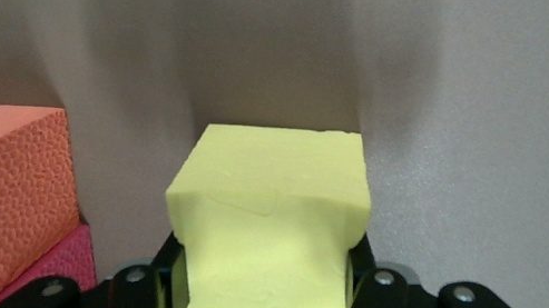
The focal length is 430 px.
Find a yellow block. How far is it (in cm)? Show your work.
Location: (268, 202)
Endpoints: (178, 238), (360, 238)
Apparent span = 360 - 178 = 182 px
Actual span ≈ 5.6 cm
Depth = focal length * actual span / apparent span = 430 * 5.6 / 182 = 13.2 cm
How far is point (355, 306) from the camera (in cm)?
9.9
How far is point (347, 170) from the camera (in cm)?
14.5
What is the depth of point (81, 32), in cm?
18.4
